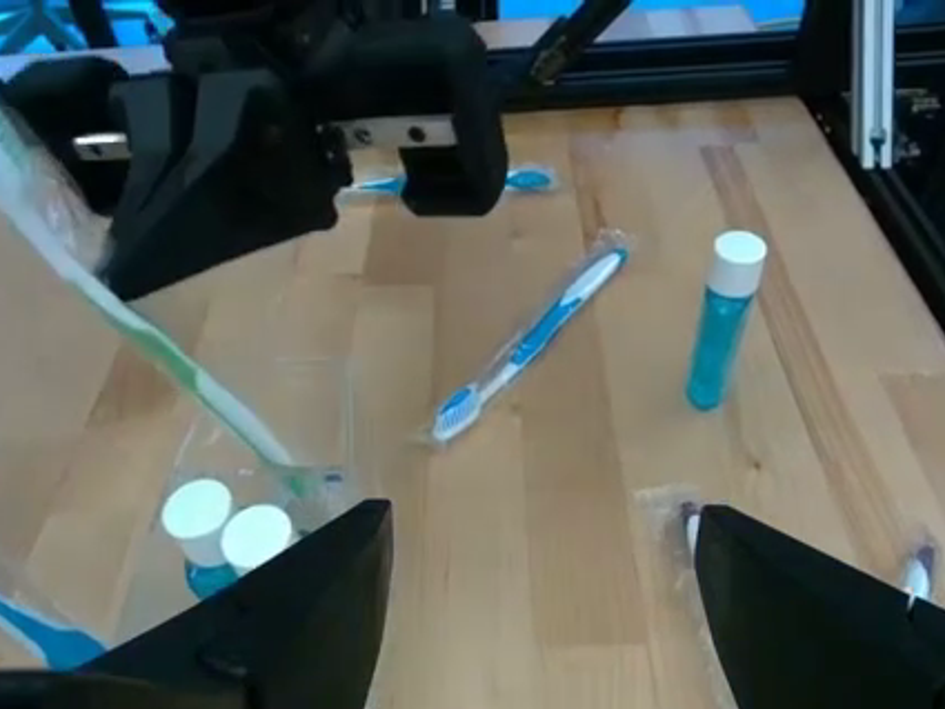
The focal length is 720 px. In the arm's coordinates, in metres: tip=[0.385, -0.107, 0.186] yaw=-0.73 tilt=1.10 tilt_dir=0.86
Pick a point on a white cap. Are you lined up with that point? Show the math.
White cap: at (732, 281)
Going straight down, the gripper lands: below the picture
Offset right in the picture ≈ 0.096 m
Offset up in the picture ≈ 0.194 m
Picture right, in the arm's axes = (cos(yaw), sin(yaw)) = (cos(-0.73), sin(-0.73)) = (0.745, -0.667)
Picture up, in the arm's axes = (-sin(yaw), cos(yaw)) = (0.667, 0.745)
Move = offset right · picture right + offset up · picture up = 0.096 · (0.745, -0.667) + 0.194 · (0.667, 0.745) = (0.201, 0.080) m
Goal = tip + move = (0.385, -0.107) + (0.201, 0.080) = (0.586, -0.027) m
Distance to move = √(0.201² + 0.080²) = 0.216 m
Lined up (within 0.02 m)? 0.216 ≥ 0.02, so no
